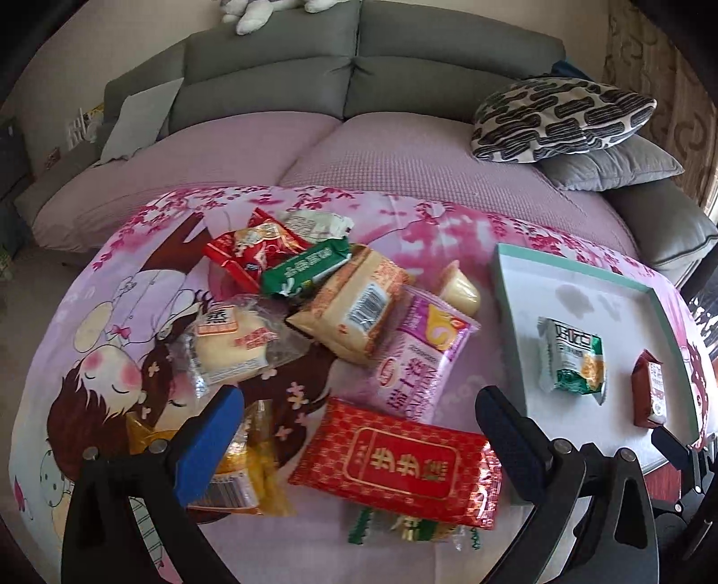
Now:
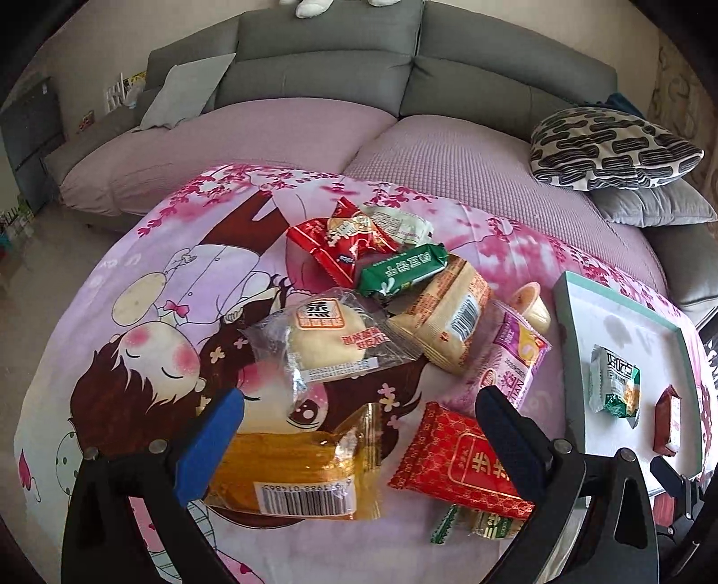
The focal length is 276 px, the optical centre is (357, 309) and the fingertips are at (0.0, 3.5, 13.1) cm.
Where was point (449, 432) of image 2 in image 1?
[345, 427]
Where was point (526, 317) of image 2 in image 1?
[445, 298]
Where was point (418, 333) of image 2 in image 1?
[318, 328]
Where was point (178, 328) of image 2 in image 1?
[123, 349]
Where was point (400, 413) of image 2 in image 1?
[308, 410]
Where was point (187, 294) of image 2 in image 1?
[129, 318]
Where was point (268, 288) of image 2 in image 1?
[193, 303]
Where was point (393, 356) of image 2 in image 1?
[284, 353]
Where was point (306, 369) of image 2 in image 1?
[206, 372]
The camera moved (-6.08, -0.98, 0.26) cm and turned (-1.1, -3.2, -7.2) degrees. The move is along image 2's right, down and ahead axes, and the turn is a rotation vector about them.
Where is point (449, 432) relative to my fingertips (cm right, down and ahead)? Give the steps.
Match in image 1: (345, 427)
Lens distortion: too large to triangulate
Estimated depth: about 14.3 cm
Right of the camera: about 5.3 cm
Down from the camera: about 7.1 cm
Offset = (right, down, depth) - fingertips = (5.3, 7.1, 14.3) - (0.0, 3.5, 13.1) = (5.3, 3.6, 1.2) cm
Between the fingers? no
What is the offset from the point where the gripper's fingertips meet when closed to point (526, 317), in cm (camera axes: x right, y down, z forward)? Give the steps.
Match in image 1: (445, 298)
Lens distortion: too large to triangulate
Estimated depth: about 20.2 cm
Right of the camera: about 14.2 cm
Down from the camera: about 0.7 cm
Offset = (right, down, depth) - fingertips = (14.2, 0.7, 20.2) - (0.0, 3.5, 13.1) = (14.2, -2.8, 7.1) cm
Between the fingers? no
